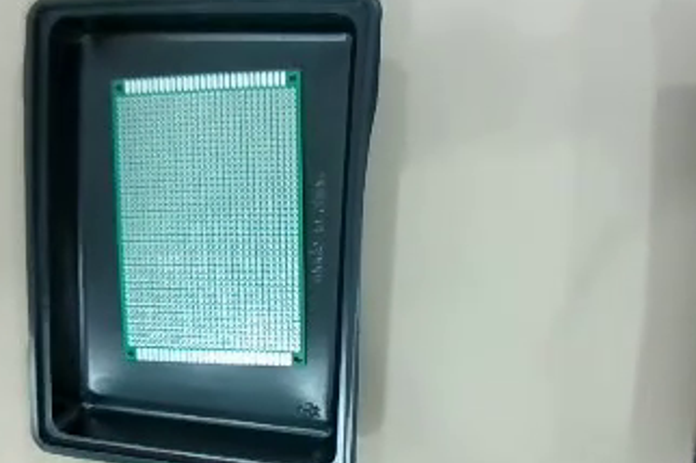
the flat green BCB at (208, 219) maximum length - 11.9 cm
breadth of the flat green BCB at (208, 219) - 7.9 cm
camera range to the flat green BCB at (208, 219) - 31.2 cm
